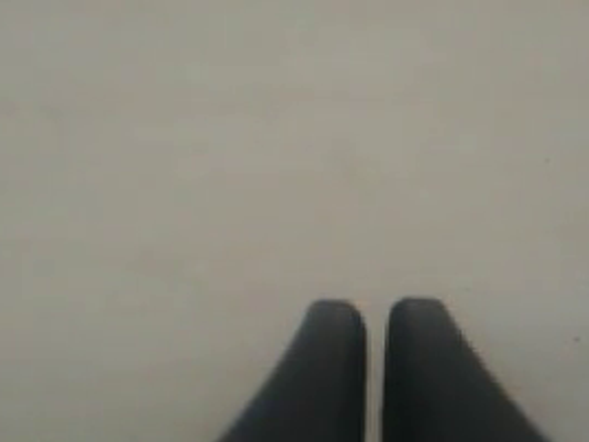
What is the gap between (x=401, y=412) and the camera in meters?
0.097

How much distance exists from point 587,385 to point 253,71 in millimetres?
249

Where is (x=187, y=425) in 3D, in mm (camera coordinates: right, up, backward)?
(-35, -67, -368)

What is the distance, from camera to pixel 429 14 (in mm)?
590

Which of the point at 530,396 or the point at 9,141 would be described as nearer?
the point at 530,396

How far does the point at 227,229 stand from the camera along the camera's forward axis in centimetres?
44.7

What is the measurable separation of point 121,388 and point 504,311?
141mm

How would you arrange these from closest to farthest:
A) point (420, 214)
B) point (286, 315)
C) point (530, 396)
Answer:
point (530, 396) < point (286, 315) < point (420, 214)

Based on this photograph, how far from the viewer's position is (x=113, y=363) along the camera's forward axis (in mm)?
391

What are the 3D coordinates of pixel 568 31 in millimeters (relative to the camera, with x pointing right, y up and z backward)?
(148, 102, -571)

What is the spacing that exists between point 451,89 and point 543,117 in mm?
49

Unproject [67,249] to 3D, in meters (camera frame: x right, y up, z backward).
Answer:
(-0.090, -0.011, -0.441)

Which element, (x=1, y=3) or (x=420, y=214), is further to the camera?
(x=1, y=3)

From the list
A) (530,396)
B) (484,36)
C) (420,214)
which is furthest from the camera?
(484,36)

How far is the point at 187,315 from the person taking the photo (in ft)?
1.339

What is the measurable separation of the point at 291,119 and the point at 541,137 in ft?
0.387

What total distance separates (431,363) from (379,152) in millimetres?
391

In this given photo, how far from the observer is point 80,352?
396 mm

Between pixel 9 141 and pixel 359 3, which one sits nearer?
pixel 9 141

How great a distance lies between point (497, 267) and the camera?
42.4 centimetres

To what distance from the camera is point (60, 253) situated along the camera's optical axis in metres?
0.438

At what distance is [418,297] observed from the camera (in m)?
0.406

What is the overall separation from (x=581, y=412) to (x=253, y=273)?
135mm
